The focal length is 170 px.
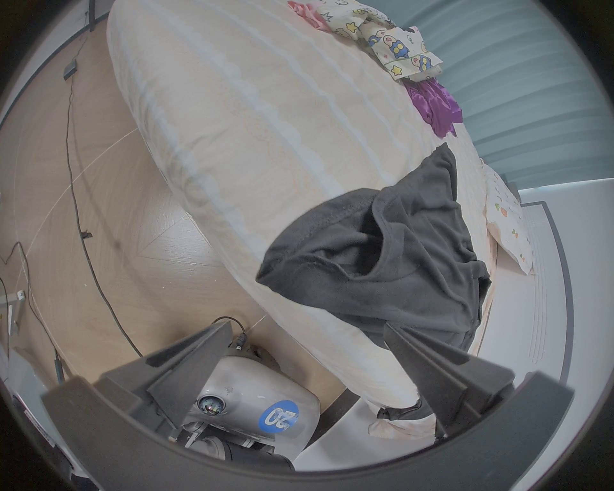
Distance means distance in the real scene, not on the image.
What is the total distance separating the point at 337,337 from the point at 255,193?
138 millimetres

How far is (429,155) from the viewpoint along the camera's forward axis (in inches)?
9.03

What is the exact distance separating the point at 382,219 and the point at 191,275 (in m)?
0.513

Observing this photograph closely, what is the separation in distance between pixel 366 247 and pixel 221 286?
1.553ft

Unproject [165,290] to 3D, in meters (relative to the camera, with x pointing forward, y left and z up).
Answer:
(0.386, 0.410, -0.132)

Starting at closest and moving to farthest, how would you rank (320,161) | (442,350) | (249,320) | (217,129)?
(442,350)
(217,129)
(320,161)
(249,320)

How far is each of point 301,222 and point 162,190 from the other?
1.716 feet

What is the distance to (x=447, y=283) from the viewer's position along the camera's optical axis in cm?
22.5

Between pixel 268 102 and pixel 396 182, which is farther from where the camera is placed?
pixel 396 182

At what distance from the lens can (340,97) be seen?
0.148 metres

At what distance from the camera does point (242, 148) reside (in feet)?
0.337

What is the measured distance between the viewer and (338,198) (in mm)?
128

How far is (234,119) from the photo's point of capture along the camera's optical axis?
0.100m

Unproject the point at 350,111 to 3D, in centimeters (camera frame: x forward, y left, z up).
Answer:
(15.2, -5.0, 15.1)

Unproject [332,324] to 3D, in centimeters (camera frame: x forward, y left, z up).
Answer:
(13.2, -2.3, -6.8)

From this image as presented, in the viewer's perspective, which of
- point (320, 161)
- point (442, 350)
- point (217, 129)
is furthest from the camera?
point (320, 161)

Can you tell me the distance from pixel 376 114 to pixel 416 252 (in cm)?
18.2

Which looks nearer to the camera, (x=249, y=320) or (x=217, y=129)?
(x=217, y=129)

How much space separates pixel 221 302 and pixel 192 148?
483 mm

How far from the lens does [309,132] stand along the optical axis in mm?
125

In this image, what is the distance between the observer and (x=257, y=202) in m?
0.109

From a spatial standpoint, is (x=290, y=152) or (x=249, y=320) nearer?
(x=290, y=152)

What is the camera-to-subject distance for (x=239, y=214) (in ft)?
0.356
